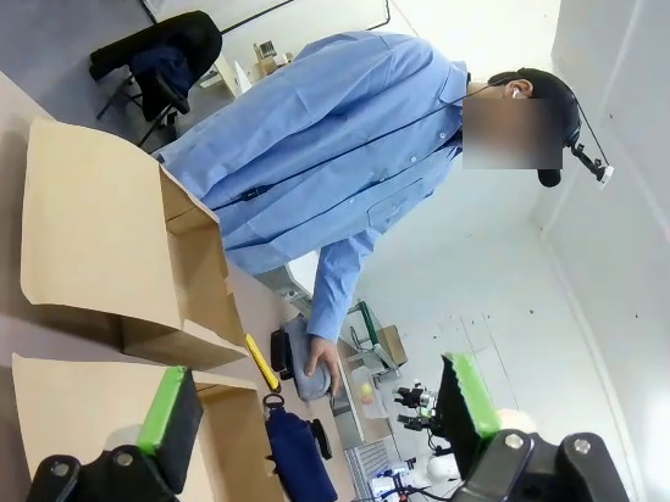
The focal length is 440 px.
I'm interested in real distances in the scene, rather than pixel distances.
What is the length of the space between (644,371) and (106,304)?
11.954ft

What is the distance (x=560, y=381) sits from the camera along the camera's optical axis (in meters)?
3.438

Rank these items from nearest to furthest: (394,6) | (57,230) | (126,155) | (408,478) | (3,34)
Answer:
(57,230) < (126,155) < (3,34) < (408,478) < (394,6)

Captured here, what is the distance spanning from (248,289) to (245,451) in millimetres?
468

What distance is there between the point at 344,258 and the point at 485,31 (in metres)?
2.648

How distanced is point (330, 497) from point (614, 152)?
9.710 feet

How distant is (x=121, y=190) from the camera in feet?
1.498

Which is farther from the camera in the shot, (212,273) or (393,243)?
(393,243)

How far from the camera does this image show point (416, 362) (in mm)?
3811

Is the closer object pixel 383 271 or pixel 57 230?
pixel 57 230

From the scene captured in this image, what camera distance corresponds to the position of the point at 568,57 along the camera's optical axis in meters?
2.838

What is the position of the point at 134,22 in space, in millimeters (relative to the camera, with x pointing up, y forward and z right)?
(1605, 2587, -1381)

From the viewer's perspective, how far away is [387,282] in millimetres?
4226

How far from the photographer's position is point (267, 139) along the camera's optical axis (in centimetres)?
79.1

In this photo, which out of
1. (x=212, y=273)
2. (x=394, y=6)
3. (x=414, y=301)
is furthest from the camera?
(x=414, y=301)

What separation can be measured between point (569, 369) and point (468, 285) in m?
1.245

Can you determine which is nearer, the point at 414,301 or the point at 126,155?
the point at 126,155

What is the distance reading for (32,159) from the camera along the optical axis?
355mm

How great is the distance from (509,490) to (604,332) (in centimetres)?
402.6

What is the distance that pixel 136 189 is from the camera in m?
0.480

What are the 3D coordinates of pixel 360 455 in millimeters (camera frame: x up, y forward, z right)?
(-1011, 2036, 135)

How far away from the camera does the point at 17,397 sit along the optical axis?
9.71 inches

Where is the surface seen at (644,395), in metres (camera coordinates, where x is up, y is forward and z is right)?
(-1.135, 2.766, 2.464)
